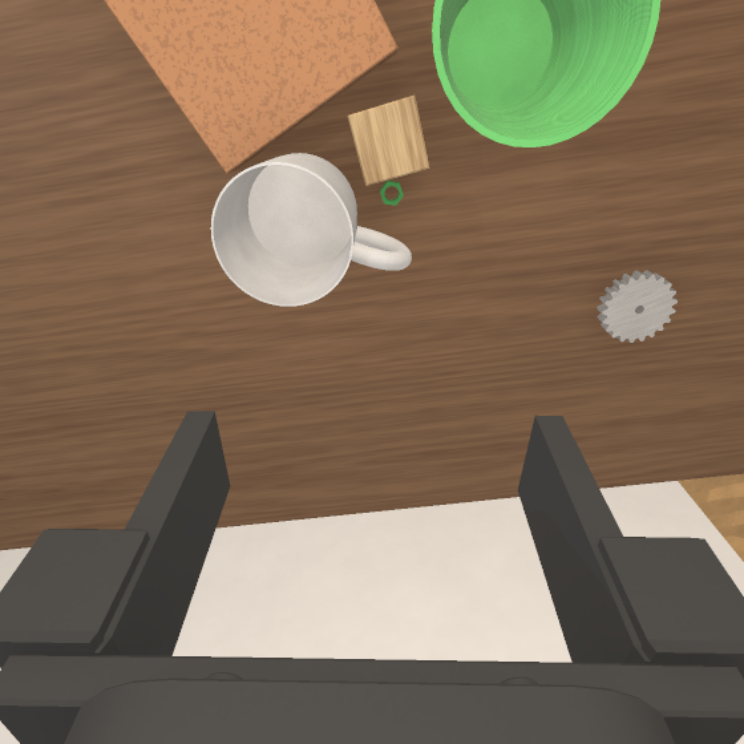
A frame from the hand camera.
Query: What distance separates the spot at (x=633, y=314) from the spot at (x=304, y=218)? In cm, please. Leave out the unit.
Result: 22.5
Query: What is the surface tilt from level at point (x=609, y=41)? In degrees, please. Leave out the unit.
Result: 81
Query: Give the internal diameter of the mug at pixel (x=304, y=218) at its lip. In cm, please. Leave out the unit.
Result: 6.8
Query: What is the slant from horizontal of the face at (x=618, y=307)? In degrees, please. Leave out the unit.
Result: 0
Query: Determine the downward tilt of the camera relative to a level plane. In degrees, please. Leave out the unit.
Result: 62
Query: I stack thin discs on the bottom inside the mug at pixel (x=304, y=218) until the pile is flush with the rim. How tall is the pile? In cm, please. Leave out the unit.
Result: 7.0
